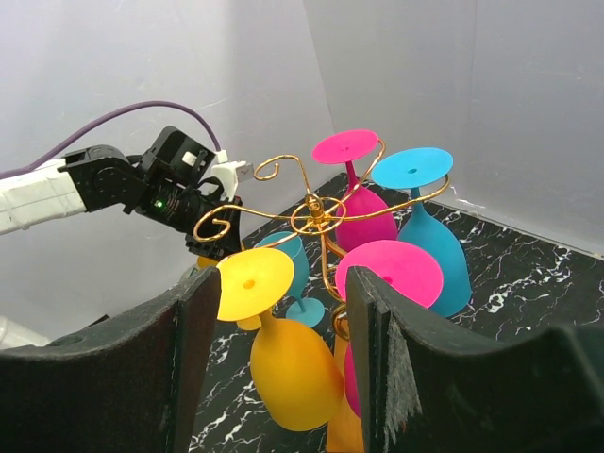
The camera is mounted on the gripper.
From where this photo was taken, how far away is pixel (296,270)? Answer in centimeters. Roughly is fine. 59
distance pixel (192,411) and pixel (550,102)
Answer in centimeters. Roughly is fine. 69
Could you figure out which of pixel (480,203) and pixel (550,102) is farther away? pixel (480,203)
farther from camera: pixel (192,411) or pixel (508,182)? pixel (508,182)
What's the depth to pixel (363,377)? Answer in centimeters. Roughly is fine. 11
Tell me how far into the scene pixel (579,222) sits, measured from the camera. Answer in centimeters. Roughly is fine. 64
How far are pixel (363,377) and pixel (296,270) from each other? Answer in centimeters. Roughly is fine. 48
